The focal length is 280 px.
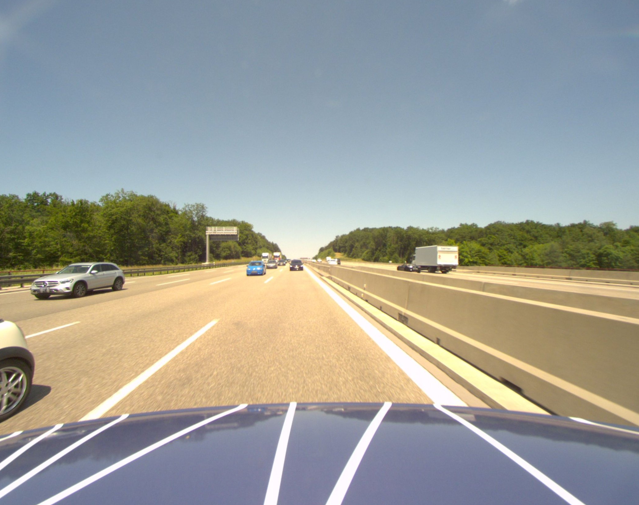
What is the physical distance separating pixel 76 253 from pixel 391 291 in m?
81.0

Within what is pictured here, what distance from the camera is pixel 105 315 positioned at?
8.35 metres

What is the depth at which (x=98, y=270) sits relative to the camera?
45.2ft

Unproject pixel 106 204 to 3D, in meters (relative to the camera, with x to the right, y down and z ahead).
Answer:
(-57.82, -12.94, 70.76)

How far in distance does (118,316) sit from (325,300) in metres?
7.05

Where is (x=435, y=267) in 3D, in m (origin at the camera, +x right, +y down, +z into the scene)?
(14.12, 1.98, 36.41)

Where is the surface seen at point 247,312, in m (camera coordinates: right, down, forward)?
(-2.32, 1.91, 8.62)

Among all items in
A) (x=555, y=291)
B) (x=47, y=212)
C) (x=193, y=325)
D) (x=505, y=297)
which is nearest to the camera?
(x=505, y=297)

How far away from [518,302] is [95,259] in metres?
80.6

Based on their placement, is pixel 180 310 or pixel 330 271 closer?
pixel 180 310

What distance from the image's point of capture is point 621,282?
2273 centimetres

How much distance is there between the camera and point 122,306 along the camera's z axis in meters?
10.0

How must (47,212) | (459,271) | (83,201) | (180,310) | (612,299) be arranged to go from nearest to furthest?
1. (180,310)
2. (612,299)
3. (459,271)
4. (83,201)
5. (47,212)

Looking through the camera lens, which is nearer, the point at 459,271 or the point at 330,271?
the point at 330,271

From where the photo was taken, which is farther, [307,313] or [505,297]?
[307,313]

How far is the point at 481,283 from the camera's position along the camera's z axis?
20.8 metres

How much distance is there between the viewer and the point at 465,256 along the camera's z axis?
110 ft

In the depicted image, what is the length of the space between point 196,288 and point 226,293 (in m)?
4.00

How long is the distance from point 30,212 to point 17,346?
79.0m

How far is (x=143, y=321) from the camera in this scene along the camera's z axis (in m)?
7.44

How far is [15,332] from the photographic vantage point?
111 inches

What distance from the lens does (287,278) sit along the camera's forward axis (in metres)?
23.8

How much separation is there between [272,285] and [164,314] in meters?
8.97
